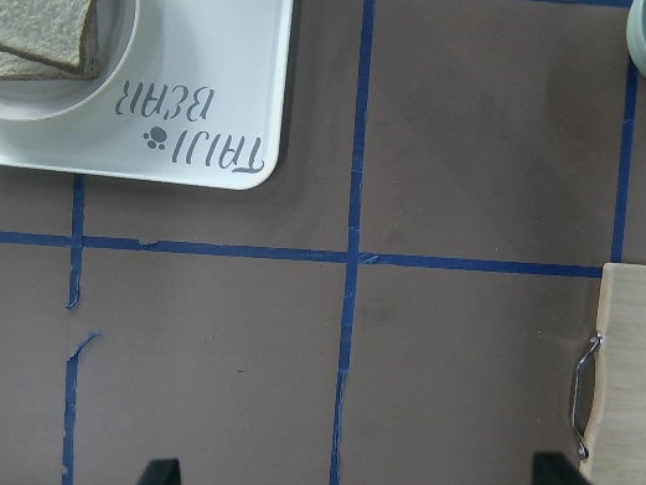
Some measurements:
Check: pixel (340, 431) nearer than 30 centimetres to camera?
nope
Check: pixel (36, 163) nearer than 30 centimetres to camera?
nope
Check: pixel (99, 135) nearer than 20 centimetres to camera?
nope
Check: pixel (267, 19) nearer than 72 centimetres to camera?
yep
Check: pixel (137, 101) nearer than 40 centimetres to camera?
nope
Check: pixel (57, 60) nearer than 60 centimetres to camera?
yep
